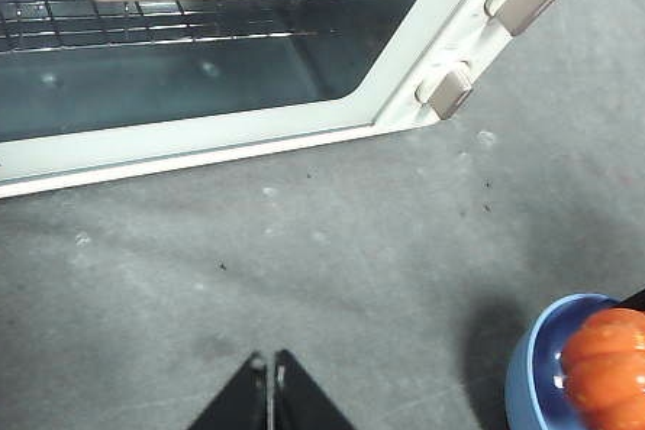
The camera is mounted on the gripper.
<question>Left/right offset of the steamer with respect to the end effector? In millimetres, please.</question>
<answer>left 72</answer>
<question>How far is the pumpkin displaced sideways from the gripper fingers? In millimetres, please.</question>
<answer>right 179</answer>
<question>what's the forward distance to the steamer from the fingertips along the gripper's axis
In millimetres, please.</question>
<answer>323</answer>
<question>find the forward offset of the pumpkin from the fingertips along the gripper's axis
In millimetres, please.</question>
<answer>177</answer>
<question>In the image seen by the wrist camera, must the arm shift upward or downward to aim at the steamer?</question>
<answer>up</answer>
